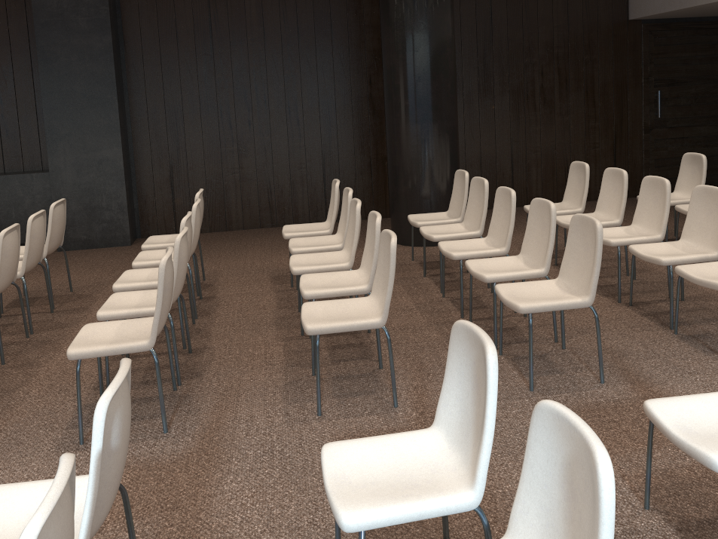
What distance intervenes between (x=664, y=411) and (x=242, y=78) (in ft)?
22.1

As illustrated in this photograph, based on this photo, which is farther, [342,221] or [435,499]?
[342,221]

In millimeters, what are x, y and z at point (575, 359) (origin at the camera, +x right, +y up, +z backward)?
(1323, -535, -4181)

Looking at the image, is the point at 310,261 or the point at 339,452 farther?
the point at 310,261

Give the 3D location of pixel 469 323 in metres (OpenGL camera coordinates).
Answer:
(0.37, -0.18, -2.29)

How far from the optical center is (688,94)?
29.6 ft

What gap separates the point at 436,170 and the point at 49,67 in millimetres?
4586

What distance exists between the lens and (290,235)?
5867 millimetres

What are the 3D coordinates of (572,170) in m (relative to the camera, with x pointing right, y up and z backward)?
(2.12, 0.97, -6.48)

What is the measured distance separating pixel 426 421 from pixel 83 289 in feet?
13.2

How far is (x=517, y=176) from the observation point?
893 centimetres

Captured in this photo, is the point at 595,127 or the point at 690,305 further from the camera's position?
the point at 595,127

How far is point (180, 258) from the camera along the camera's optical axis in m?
4.05

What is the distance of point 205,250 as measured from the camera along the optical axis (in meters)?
7.52

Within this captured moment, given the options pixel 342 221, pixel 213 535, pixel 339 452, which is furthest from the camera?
pixel 342 221

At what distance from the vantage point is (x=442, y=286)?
214 inches

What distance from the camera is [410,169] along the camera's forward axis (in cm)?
695

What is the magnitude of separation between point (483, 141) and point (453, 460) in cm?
695

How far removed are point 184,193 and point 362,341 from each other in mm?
4511

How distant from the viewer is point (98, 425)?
1891 mm

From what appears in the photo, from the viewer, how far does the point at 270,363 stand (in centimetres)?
436

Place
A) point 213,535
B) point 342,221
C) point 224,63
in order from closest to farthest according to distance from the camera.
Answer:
point 213,535
point 342,221
point 224,63

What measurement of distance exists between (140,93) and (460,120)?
4125 mm
